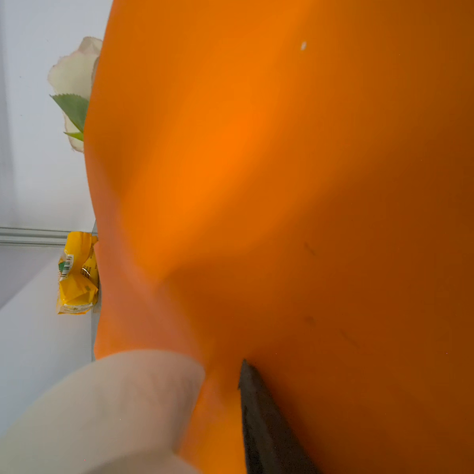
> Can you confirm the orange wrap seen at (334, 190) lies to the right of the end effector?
Yep.
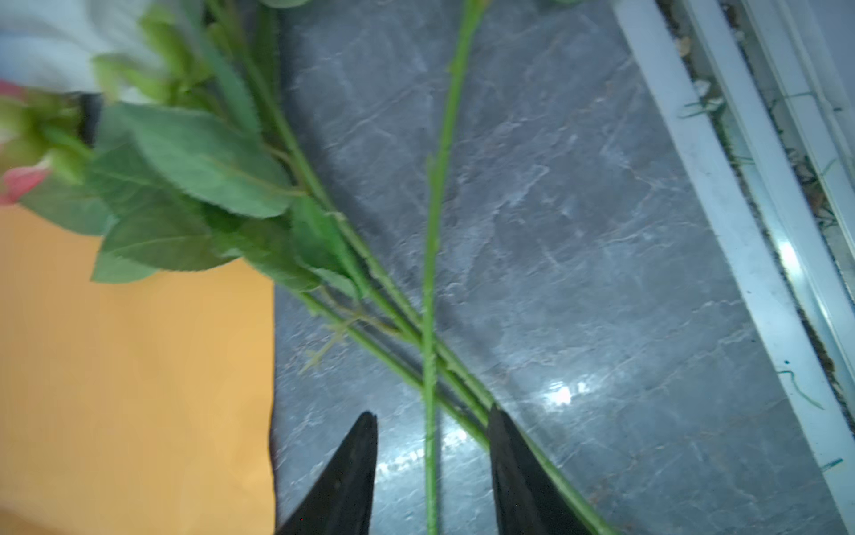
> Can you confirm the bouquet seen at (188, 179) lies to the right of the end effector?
Nope.
